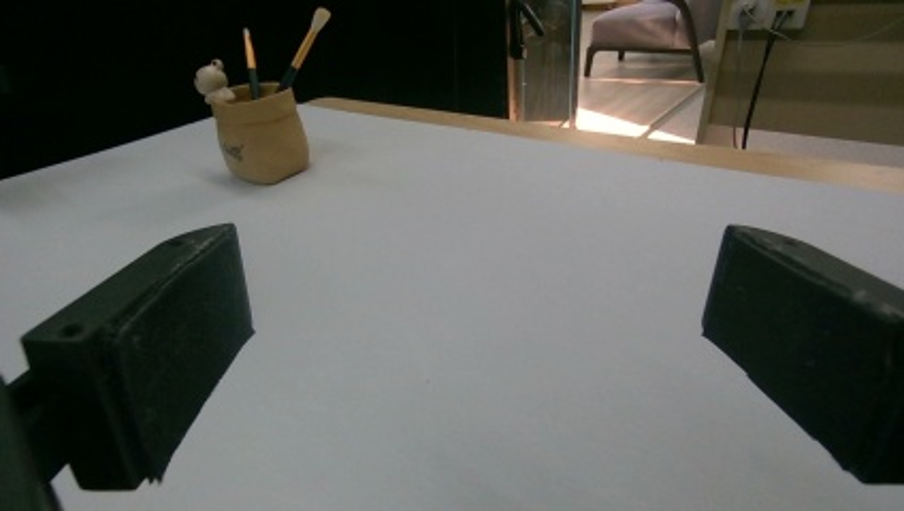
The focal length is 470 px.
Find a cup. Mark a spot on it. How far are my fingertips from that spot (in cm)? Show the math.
Where the fingertips would meet: at (487, 282), depth ≈ 11.2 cm
Cup: at (261, 137), depth ≈ 40.5 cm
Ahead = object depth - fingertip depth = 40.5 - 11.2 = 29.3 cm
Right of the fingertips ≈ -17.5 cm
Down from the fingertips ≈ -11.0 cm
Total distance = √(ahead² + right² + down²) = √(29.3² + (-17.5)² + (-11.0)²) = 35.9 cm
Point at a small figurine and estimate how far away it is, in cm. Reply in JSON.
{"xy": [212, 79], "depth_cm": 40.2}
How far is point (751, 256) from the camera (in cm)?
7.4
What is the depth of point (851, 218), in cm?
27.5
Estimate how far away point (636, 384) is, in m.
0.191
